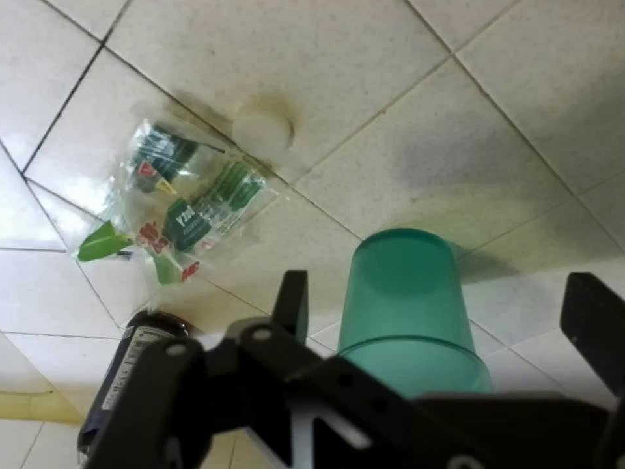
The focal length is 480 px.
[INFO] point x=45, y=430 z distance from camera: 54.9 cm
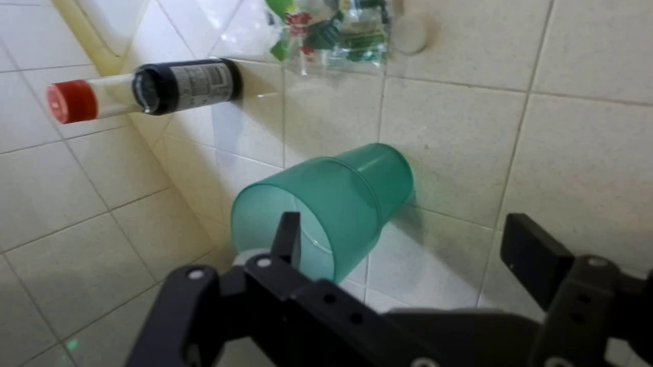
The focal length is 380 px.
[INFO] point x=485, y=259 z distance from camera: 31.4 cm
